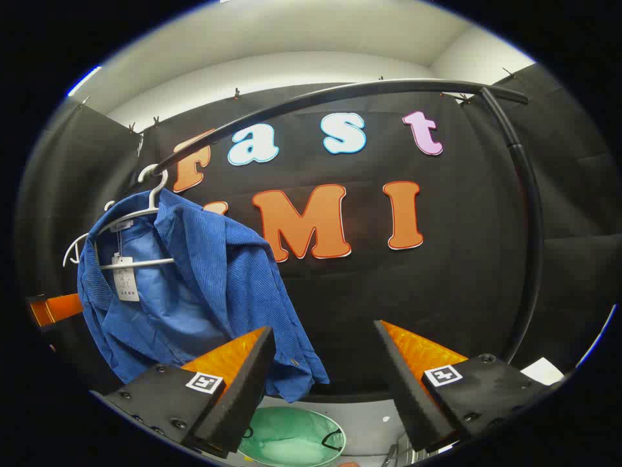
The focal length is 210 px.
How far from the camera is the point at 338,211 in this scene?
78.8 centimetres

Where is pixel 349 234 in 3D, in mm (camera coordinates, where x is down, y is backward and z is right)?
(4, -786, 147)

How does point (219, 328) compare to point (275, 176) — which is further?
point (275, 176)

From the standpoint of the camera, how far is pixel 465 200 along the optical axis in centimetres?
73.7

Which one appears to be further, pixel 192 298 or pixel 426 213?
pixel 426 213

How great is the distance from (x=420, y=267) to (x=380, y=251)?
19.3 centimetres

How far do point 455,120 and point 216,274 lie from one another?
127.0cm

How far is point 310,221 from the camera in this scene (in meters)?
0.793

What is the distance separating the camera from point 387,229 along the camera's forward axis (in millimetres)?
775

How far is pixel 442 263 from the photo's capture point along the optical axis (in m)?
0.743

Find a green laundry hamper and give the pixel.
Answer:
[289,441]

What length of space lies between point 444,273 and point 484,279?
0.270 meters

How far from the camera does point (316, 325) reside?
0.794m

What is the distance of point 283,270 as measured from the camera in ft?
2.626

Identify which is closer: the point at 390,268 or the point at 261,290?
the point at 261,290

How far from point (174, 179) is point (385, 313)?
116.6 cm

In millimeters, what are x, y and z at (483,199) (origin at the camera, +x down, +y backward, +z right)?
(-192, -725, 819)

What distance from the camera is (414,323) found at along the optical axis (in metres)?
0.747

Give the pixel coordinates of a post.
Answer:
(532,246)
